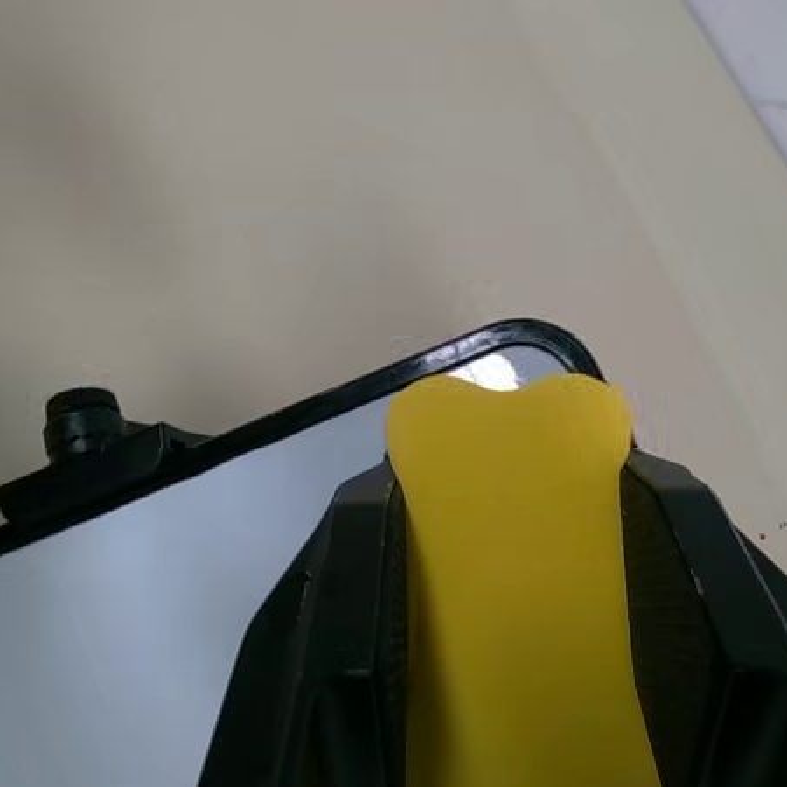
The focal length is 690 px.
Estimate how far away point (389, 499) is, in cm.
8.3
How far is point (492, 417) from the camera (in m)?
0.090
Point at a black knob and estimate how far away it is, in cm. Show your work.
Pixel: (86, 420)
Opposite edges: (44, 431), (120, 410)
Span in pixels = sqrt((120 - 44)^2 + (431 - 410)^2) = 79 px
Physical span ≈ 1.4 cm
Distance = focal length * physical span / span in pixels = 690 * 1.4 / 79 = 12.2 cm
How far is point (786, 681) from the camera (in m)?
0.061
